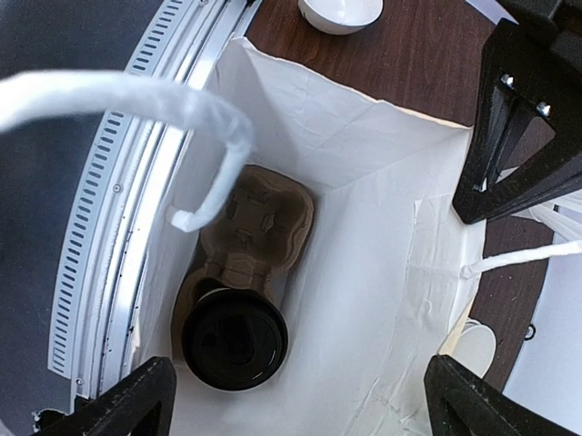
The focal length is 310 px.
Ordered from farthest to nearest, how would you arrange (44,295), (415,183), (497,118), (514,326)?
(514,326)
(44,295)
(415,183)
(497,118)

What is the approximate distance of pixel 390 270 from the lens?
0.571ft

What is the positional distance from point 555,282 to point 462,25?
563mm

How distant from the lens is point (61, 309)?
0.306 meters

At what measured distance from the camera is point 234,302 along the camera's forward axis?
0.226 metres

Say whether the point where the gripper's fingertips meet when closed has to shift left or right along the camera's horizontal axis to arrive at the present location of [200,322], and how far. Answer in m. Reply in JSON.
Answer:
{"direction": "left", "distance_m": 0.074}

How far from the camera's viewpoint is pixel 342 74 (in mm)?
385

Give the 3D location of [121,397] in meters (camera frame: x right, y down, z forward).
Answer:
(-0.048, 0.050, 0.065)

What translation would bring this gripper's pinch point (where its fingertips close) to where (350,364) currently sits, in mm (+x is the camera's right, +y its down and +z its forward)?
(33, 39, 85)

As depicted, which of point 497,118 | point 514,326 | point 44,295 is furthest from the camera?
point 514,326

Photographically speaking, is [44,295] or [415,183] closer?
[415,183]

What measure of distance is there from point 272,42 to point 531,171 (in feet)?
1.199

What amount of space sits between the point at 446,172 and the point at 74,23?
0.484 meters

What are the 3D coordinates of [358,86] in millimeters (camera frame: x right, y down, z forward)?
(86, -176, 390)

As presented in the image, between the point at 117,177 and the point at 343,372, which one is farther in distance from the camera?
the point at 117,177

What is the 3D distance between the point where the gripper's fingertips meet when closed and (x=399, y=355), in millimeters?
72

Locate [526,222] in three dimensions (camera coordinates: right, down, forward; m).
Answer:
(0.442, 0.012, 0.477)

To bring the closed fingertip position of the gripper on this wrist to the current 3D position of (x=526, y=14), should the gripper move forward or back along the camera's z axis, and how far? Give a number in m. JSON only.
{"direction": "back", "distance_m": 0.018}

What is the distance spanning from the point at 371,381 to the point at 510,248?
0.472 m

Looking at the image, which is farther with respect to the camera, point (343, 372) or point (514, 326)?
point (514, 326)

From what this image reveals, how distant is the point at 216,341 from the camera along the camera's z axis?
221 mm

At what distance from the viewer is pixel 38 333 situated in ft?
0.971

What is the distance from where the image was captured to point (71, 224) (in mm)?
310

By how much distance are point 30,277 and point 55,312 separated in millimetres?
57

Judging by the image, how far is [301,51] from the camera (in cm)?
37.2

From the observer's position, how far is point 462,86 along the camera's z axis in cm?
43.4

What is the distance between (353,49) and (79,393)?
62.5 centimetres
